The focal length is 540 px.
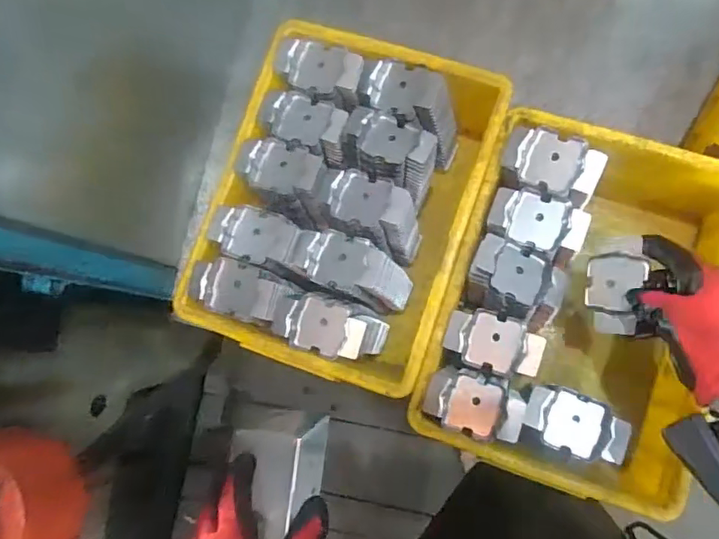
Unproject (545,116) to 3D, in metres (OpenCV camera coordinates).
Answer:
(0.182, -0.149, 0.519)

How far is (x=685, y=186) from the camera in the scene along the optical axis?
498mm

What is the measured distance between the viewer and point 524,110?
52.3 cm

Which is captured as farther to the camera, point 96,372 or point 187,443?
point 187,443

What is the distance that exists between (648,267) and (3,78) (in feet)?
1.794

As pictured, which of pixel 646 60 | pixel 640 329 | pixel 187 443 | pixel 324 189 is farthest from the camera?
pixel 187 443

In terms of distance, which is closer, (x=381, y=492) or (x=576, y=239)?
(x=576, y=239)

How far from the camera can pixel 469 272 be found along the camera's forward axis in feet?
1.688

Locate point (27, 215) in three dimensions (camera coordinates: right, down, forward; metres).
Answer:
(-0.292, -0.047, 0.517)

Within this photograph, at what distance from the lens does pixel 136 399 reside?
1.007 m

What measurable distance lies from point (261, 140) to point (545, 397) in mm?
379

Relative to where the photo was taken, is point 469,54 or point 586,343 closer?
point 586,343

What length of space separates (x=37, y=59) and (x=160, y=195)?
0.205m

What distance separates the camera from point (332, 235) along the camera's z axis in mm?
539

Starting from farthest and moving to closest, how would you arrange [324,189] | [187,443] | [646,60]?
1. [187,443]
2. [646,60]
3. [324,189]

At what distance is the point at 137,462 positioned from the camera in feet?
3.481

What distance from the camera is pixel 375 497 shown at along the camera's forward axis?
1236 millimetres

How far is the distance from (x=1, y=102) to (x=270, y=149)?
0.220 metres

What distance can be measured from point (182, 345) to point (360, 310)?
2.070 ft

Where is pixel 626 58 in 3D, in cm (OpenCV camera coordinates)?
(32.3, -25.5, 63.5)

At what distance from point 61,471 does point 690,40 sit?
2.638ft

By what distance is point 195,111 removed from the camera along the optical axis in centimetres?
66.8

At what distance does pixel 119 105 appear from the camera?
22.48 inches
